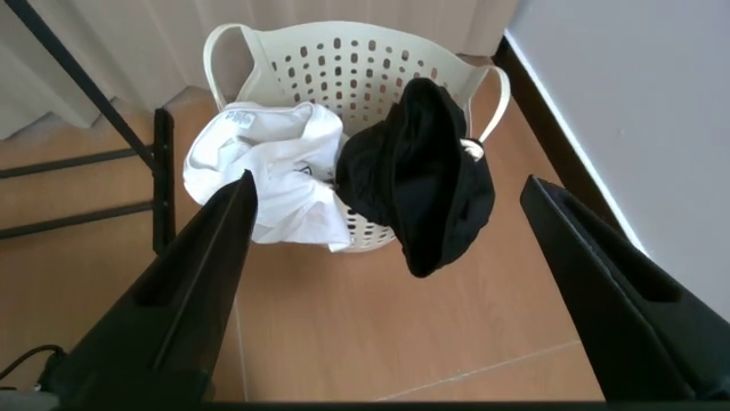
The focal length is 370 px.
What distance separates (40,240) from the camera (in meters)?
0.802

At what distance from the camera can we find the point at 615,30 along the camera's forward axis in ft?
2.362

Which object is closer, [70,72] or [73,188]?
[70,72]

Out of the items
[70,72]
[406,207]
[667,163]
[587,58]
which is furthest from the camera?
[587,58]

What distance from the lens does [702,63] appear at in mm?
590

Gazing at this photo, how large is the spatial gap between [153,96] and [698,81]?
1.117 m

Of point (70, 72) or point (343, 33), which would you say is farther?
point (343, 33)

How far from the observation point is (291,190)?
0.507 m

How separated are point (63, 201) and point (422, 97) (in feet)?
2.808

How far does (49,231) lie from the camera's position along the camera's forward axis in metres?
0.812

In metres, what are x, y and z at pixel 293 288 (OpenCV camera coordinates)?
(-0.148, 0.170, 0.780)

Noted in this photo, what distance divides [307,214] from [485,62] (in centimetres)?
83.8

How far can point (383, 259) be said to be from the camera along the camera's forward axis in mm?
817

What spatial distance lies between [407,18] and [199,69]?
53.7cm

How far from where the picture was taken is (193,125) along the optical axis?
3.162ft

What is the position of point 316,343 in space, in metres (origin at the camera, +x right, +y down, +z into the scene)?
(-0.094, 0.268, 0.732)

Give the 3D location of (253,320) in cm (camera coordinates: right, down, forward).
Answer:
(-22.3, 22.8, 74.7)

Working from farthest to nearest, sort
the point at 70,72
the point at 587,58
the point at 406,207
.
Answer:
the point at 587,58 → the point at 70,72 → the point at 406,207

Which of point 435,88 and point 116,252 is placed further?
point 116,252

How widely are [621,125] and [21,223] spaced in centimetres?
131.3

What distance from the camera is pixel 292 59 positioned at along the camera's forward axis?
705mm

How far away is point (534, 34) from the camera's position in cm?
93.6

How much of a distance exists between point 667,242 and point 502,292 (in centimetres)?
32.2
